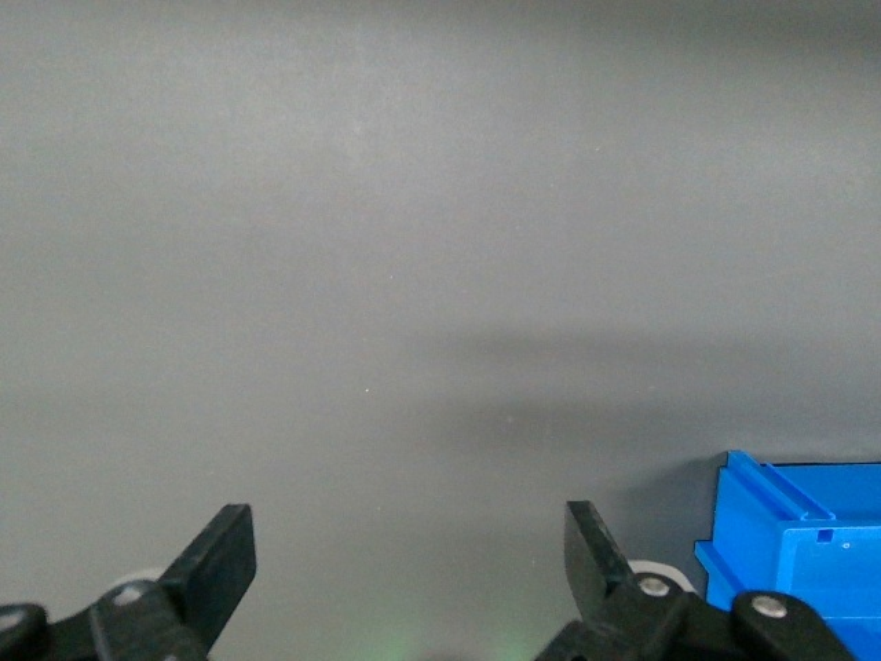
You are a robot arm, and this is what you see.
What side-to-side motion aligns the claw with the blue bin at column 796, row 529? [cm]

Right: 31.3 cm.

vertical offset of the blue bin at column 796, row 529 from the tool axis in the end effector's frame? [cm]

Down: 12.9 cm.

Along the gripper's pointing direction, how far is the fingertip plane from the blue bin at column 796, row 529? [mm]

282 mm.

